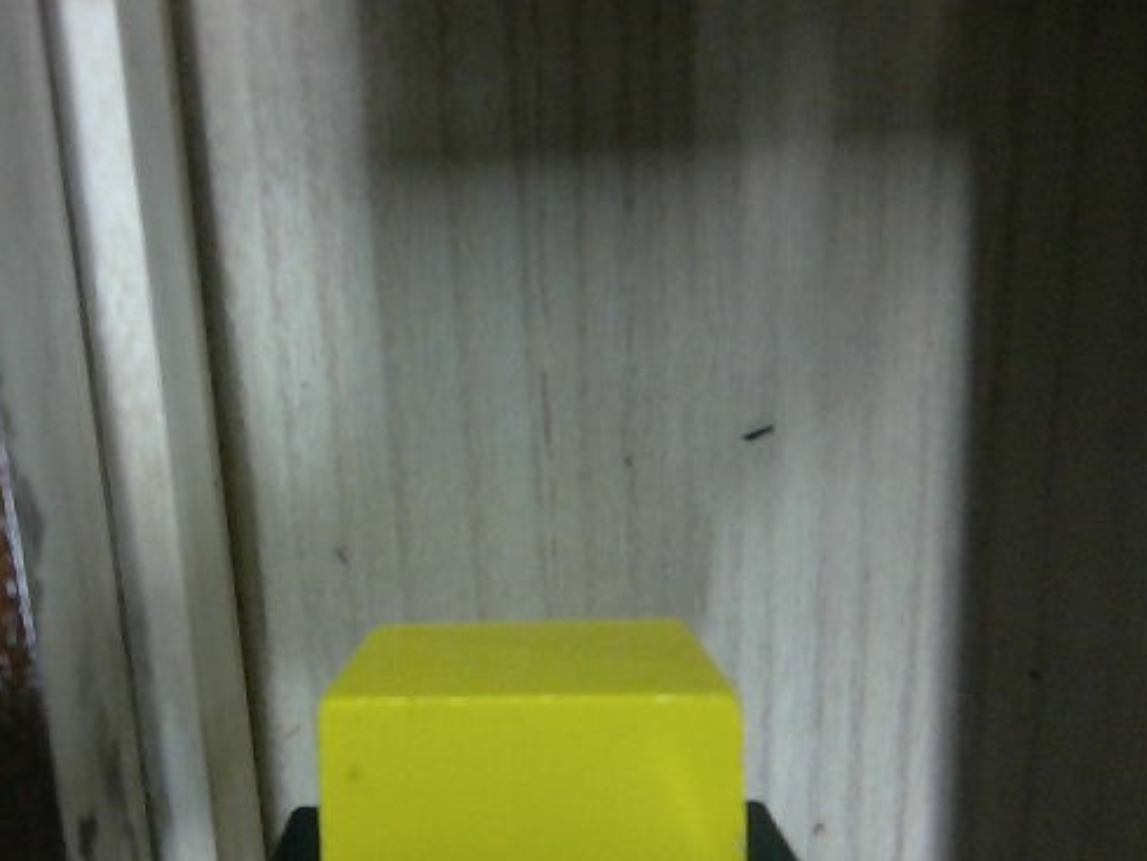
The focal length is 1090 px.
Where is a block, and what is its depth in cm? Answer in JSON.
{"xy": [533, 782], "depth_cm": 12.7}
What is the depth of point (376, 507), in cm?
18.6
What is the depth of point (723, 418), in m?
0.186
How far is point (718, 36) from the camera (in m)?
0.173
